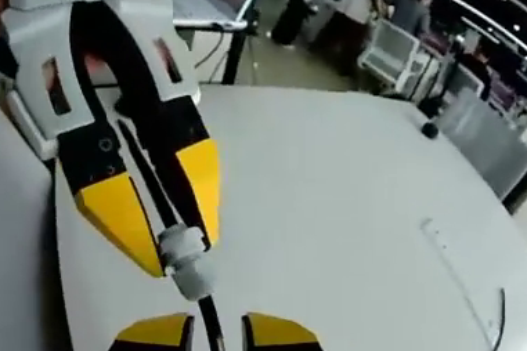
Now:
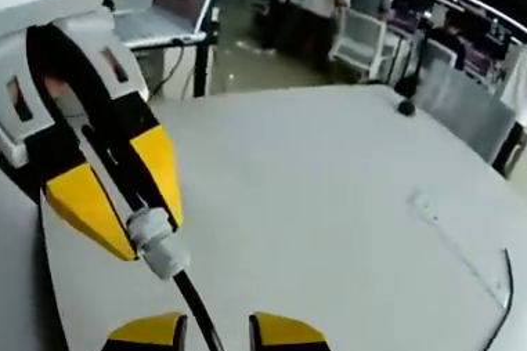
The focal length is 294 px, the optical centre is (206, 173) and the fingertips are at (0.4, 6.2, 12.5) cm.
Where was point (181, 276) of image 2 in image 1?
[207, 299]
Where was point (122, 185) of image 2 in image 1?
[158, 198]
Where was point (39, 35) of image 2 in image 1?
[86, 12]
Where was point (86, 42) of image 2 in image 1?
[139, 28]
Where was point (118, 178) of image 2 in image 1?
[154, 189]
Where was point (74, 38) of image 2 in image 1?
[126, 21]
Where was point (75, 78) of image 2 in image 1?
[121, 67]
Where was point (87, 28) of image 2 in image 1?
[143, 13]
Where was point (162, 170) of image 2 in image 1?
[205, 187]
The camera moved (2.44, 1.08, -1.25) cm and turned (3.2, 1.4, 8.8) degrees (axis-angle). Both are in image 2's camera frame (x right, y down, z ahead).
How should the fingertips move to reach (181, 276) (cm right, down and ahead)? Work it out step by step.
Same point in image 1: (207, 299)
Lens distortion: small
With the camera's turn undone = (207, 299) rotated by (-3.2, -1.4, -8.8) degrees = (221, 318)
Shift in y = 318 - 276 = 42 px
Pixels from centre = 318 - 173 = 145 px
Depth = (focal length · move down - pixels from centre · move ahead) / shift = (294 · 1.08 - 145 · (-1.25)) / 42 = (317.52 - (-181.25)) / 42 = 498.77 / 42 = 11.9 cm
Right of the camera ≈ -1.1 cm
Down from the camera ≈ 4.4 cm
Offset = (right, down, depth) - fingertips = (-1.1, 4.4, 11.9) - (0.4, 6.2, 12.5) = (-1.5, -1.8, -0.6) cm
If I closed now, would that point be between the fingertips? no
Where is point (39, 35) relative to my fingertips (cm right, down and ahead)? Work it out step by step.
Same point in image 1: (86, 12)
Lens distortion: too large to triangulate
Estimated depth ≈ 13.2 cm
Right of the camera ≈ -9.4 cm
Down from the camera ≈ -7.8 cm
Offset = (right, down, depth) - fingertips = (-9.4, -7.8, 13.2) - (0.4, 6.2, 12.5) = (-9.8, -14.0, 0.7) cm
If I closed now, would that point be between the fingertips? no
